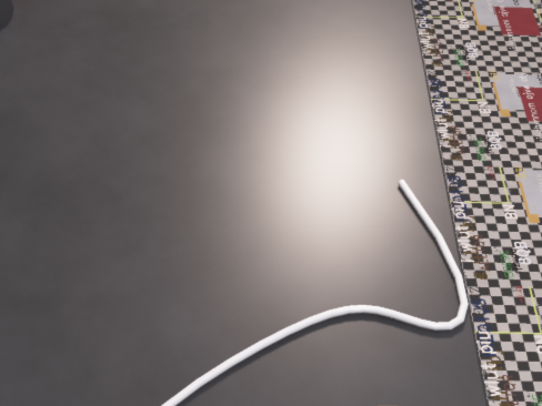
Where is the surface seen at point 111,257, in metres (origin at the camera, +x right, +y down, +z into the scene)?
(-0.097, 0.033, 0.590)

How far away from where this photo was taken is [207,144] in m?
0.667

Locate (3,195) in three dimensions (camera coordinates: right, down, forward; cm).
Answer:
(-17.2, -0.5, 62.3)

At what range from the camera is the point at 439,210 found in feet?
2.073

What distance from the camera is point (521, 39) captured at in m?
2.361

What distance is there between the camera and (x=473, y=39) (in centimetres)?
235.3

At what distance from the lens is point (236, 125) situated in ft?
2.238

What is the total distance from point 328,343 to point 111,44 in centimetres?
31.7

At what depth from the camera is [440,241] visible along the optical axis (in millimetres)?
607

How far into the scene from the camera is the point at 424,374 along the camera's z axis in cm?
54.1

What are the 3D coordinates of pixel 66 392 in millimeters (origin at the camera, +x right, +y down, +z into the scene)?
(-110, 102, 522)

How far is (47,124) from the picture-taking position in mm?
674

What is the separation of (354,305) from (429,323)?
0.043 m

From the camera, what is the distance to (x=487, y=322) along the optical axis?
1.744 m
